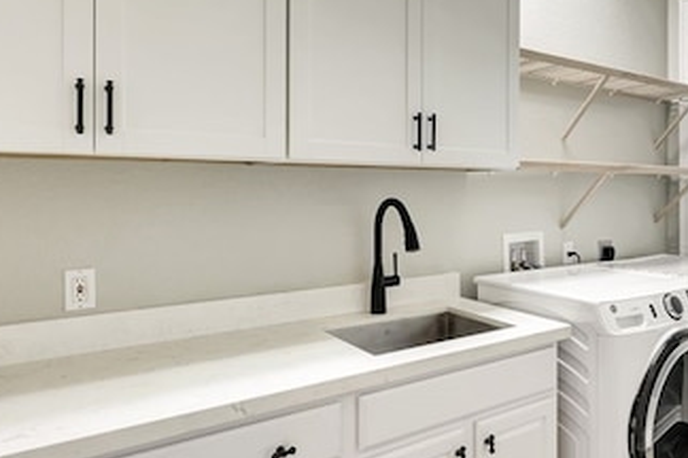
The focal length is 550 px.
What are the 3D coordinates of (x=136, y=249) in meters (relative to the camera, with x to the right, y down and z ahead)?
(-0.57, 0.05, 1.82)

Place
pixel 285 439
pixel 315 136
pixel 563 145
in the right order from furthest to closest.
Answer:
pixel 563 145 → pixel 315 136 → pixel 285 439

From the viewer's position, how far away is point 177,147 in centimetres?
151

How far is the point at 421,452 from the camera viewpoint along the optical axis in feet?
5.09

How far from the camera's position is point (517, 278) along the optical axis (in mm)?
2228

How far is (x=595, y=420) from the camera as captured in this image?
172 centimetres

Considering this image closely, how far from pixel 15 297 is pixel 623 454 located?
5.95 feet

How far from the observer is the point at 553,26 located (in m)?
2.49

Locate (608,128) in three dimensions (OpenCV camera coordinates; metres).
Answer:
(1.41, -0.54, 2.70)

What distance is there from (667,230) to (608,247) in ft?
2.04

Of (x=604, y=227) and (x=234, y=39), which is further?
(x=604, y=227)

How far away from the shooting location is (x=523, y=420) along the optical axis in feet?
5.60

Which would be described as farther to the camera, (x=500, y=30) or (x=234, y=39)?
(x=500, y=30)

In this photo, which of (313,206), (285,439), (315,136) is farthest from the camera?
(313,206)

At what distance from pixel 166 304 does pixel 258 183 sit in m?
0.45

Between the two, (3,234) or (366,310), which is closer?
(3,234)

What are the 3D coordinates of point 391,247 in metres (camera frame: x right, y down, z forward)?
(0.20, 0.06, 2.16)

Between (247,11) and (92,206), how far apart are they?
27.7 inches

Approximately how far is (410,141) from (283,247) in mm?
572

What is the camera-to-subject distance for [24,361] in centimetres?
171

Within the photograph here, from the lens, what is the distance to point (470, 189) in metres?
2.31

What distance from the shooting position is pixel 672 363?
68.5 inches

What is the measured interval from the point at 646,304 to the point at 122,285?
1638mm
